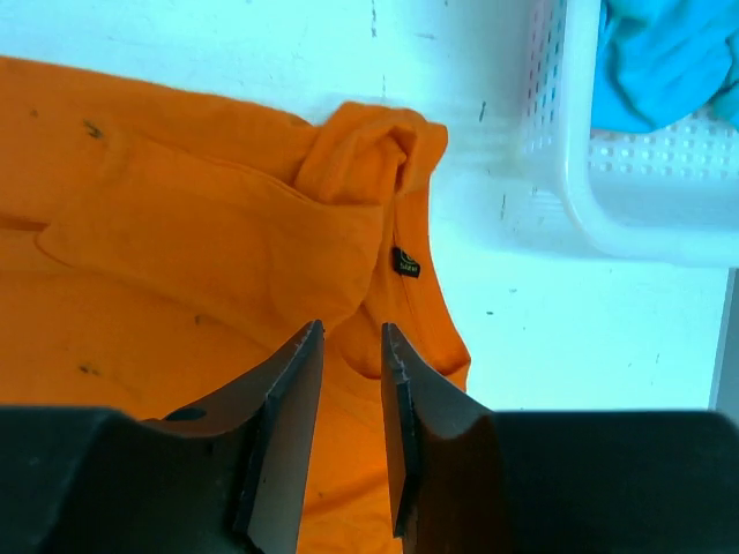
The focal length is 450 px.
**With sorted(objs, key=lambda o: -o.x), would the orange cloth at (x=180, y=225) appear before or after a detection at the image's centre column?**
after

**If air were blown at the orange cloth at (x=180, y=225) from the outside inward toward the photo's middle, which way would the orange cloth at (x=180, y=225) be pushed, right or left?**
right

